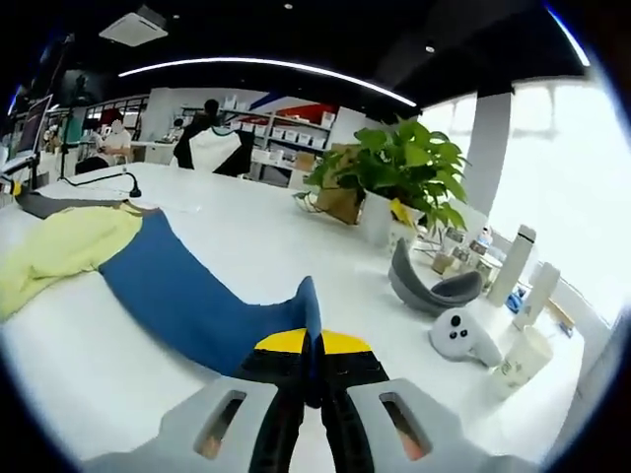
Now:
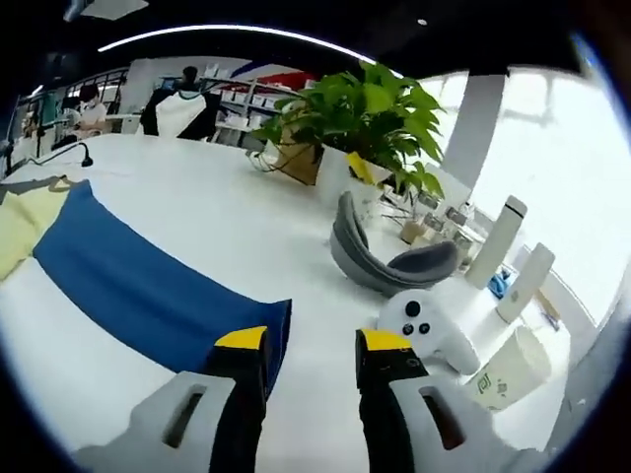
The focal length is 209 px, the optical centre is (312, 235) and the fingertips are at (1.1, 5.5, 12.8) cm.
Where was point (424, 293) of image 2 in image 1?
[462, 309]
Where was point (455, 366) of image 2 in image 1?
[484, 360]
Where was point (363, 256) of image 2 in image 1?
[418, 287]
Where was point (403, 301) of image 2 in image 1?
[449, 315]
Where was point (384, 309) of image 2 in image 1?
[435, 323]
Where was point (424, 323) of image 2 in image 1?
[463, 330]
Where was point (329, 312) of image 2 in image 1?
[397, 329]
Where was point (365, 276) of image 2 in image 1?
[418, 301]
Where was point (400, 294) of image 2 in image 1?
[446, 311]
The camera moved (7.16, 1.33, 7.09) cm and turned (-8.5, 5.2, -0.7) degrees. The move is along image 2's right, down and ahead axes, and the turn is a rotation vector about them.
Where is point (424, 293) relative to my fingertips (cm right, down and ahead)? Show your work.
In image 1: (462, 309)
Lens distortion: too large to triangulate
Depth by eye ≈ 16.9 cm
Right of the camera ≈ 10.4 cm
Down from the camera ≈ 5.4 cm
Offset = (right, down, depth) - fingertips = (10.4, 5.4, 16.9) - (1.1, 5.5, 12.8) = (9.3, -0.1, 4.1) cm
Would closing now pinch that exact spot? no
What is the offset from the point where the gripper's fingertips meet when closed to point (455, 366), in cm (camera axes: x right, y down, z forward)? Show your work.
In image 1: (484, 360)
Lens distortion: too large to triangulate
Depth by eye ≈ 14.2 cm
Right of the camera ≈ 14.4 cm
Down from the camera ≈ 13.2 cm
Offset = (right, down, depth) - fingertips = (14.4, 13.2, 14.2) - (1.1, 5.5, 12.8) = (13.3, 7.7, 1.4) cm
Would closing now pinch that exact spot? no
